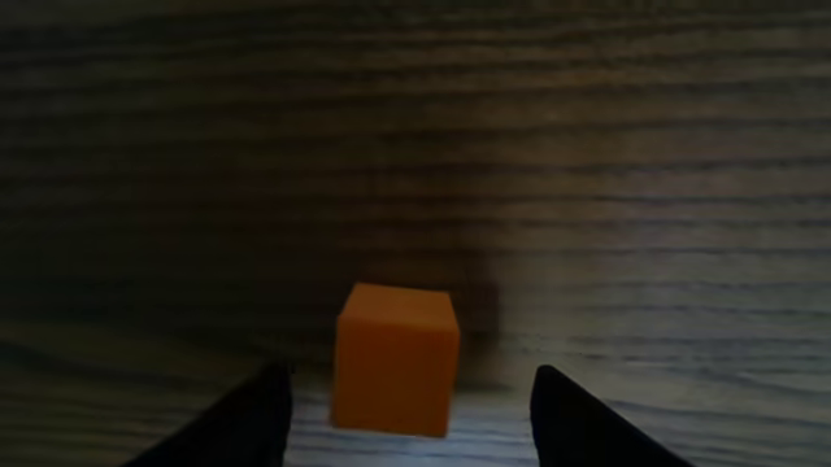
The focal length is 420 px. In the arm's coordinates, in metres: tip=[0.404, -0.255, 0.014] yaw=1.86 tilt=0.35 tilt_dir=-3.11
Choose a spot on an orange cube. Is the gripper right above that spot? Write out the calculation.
Orange cube: at (396, 352)
Where the gripper would land: (407, 390)
Error right in the picture ≈ -0.002 m
Error up in the picture ≈ 0.013 m
Picture right, in the arm's axes = (cos(yaw), sin(yaw)) = (cos(1.86), sin(1.86)) = (-0.285, 0.958)
Picture up, in the arm's axes = (-sin(yaw), cos(yaw)) = (-0.958, -0.285)
Move = error right × picture right + error up × picture up = -0.002 × (-0.285, 0.958) + 0.013 × (-0.958, -0.285) = (-0.012, -0.006) m
New position = tip + move = (0.404, -0.255) + (-0.012, -0.006) = (0.392, -0.261) m
Length of the move = √((-0.012)² + (-0.006)²) = 0.013 m
Lined up (within 0.02 m)? 0.013 < 0.02, so yes
